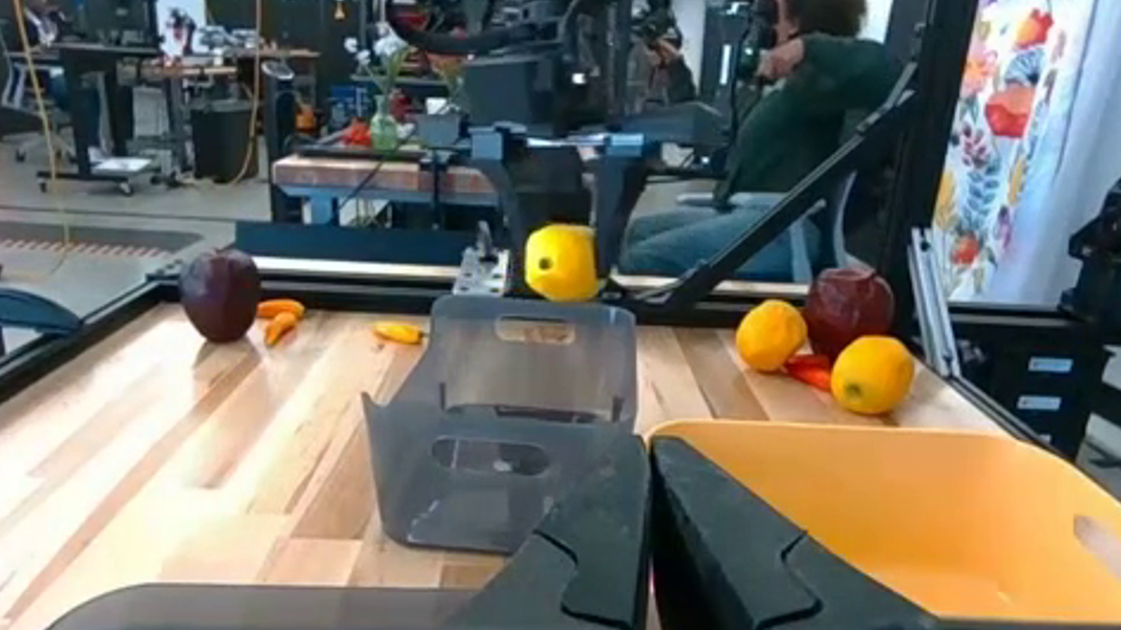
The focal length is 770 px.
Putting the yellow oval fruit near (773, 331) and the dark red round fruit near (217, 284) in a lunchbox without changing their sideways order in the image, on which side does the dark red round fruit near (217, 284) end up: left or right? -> left
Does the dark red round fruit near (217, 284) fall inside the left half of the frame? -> yes
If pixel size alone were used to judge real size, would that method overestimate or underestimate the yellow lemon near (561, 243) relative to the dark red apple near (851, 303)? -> overestimate
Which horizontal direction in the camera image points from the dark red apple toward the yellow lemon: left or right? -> left
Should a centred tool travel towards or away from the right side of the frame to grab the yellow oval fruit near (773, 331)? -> towards
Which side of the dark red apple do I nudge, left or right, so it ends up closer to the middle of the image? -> right
